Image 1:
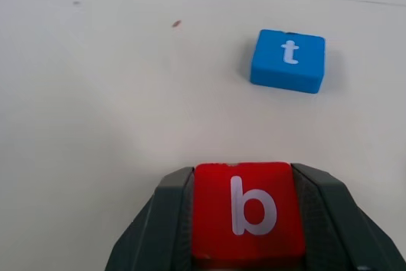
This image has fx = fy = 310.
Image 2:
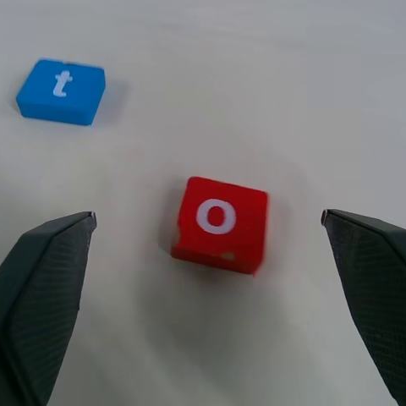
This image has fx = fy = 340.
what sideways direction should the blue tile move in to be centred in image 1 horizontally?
Left
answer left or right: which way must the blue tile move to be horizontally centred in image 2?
Right
